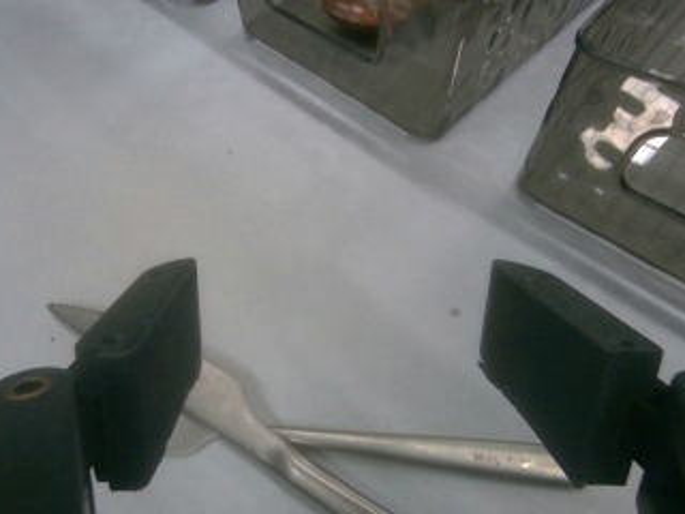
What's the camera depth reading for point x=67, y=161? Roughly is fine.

Close to 24 cm.

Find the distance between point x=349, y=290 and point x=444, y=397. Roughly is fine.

6 cm or so.

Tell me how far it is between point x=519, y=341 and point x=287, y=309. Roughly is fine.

I get 12 cm.

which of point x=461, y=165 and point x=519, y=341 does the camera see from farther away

That would be point x=461, y=165.

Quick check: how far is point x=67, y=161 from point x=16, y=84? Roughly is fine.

That's roughly 8 cm.

